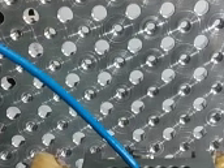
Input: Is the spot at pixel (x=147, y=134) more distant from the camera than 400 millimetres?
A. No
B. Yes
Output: A. No
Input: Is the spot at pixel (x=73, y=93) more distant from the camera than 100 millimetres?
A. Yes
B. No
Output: A. Yes
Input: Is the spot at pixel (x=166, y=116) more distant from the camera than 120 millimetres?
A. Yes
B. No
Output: A. Yes
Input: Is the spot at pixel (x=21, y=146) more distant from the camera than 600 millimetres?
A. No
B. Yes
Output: A. No
